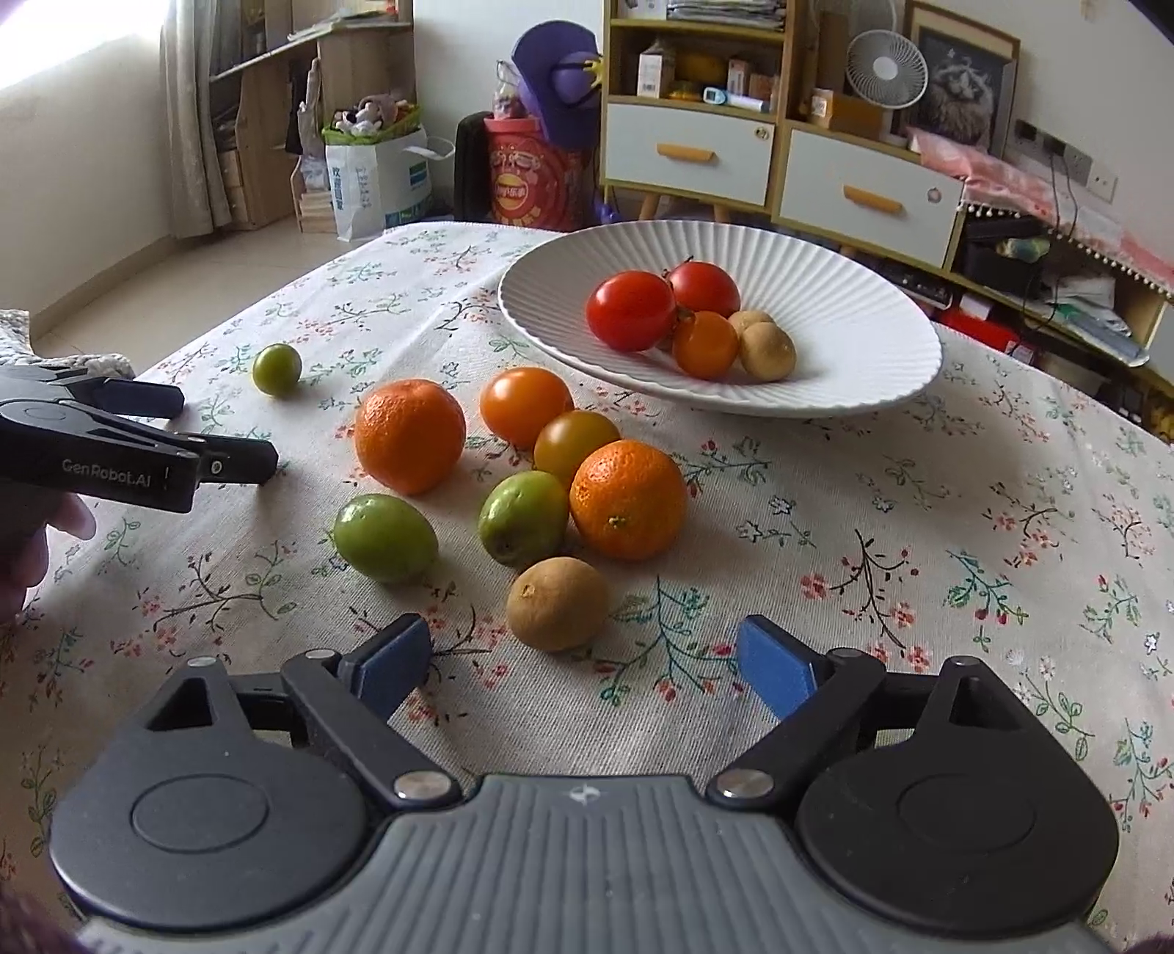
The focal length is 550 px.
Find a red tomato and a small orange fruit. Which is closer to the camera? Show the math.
Red tomato: pixel (633, 306), depth ≈ 21.7 cm
Small orange fruit: pixel (629, 494), depth ≈ 16.1 cm
Depths: 16.1 < 21.7
Answer: small orange fruit
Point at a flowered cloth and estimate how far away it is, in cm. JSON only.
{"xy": [996, 518], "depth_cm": 19.2}
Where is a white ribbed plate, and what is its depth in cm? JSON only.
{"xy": [866, 346], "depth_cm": 23.2}
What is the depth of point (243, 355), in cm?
28.6
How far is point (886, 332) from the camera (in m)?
0.232
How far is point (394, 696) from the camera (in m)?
0.105
